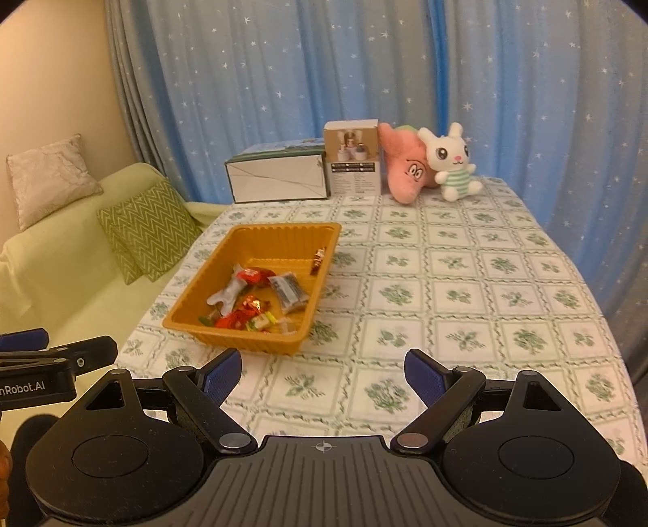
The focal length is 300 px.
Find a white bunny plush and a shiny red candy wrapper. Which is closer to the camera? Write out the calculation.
White bunny plush: pixel (446, 152), depth ≈ 61.9 cm
Shiny red candy wrapper: pixel (253, 275), depth ≈ 48.1 cm
Compare the depths: 48.1 < 61.9
Answer: shiny red candy wrapper
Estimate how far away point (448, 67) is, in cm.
64.0
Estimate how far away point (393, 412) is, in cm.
31.2
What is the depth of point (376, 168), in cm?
70.5
